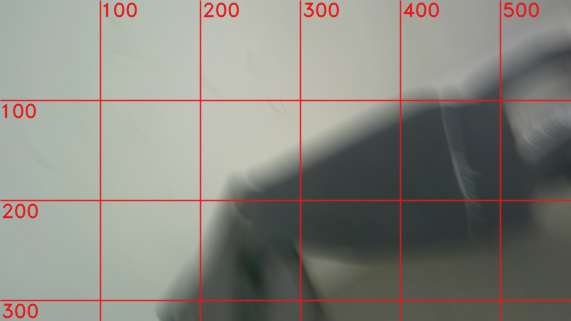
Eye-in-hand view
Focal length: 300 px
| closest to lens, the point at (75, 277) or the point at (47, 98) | The point at (47, 98) |
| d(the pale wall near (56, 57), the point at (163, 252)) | 0.262 m |
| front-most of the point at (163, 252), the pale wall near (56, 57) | The pale wall near (56, 57) |
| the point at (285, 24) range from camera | 0.374 m |
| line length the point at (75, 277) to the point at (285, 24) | 0.404 m |
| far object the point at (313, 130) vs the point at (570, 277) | The point at (313, 130) |
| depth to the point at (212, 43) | 0.343 m |
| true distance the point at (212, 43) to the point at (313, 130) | 0.182 m |
